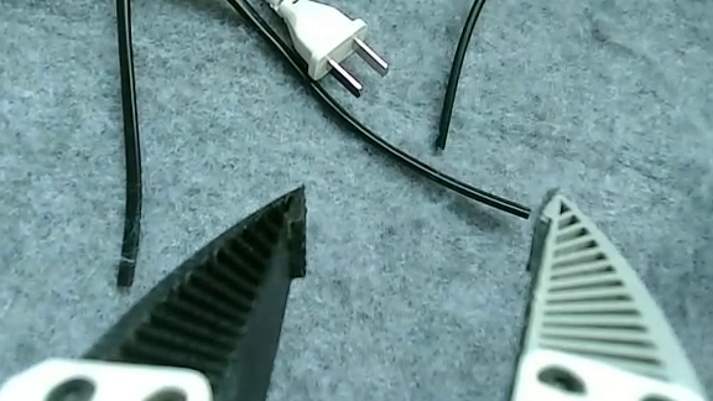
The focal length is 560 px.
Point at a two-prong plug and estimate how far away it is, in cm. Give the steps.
Location: (327, 36)
Edge pixels: (295, 47), (345, 15)
Apparent size = √((345 - 295)² + (47 - 15)²) = 59 px
Real size ≈ 2.0 cm
Distance from the camera = focal length × real size / apparent size = 560 × 2.0 / 59 = 19.0 cm
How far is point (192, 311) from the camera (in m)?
0.089
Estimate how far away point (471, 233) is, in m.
0.185
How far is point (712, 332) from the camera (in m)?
0.184
